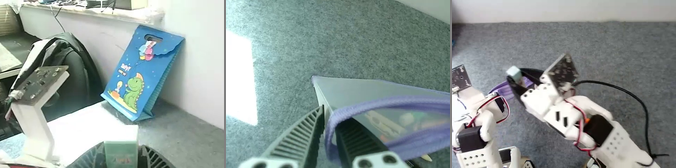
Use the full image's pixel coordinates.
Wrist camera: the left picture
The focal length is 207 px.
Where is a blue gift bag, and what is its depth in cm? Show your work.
Location: (139, 73)
Endpoints: (122, 114), (158, 30)
Span in pixels = √((158 - 122)² + (114 - 30)²) = 91 px
Real span ≈ 26.2 cm
Depth = focal length × real span / span in pixels = 207 × 26.2 / 91 = 59.6 cm
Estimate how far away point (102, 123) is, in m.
0.609
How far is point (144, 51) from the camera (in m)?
0.611
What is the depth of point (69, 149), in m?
0.525
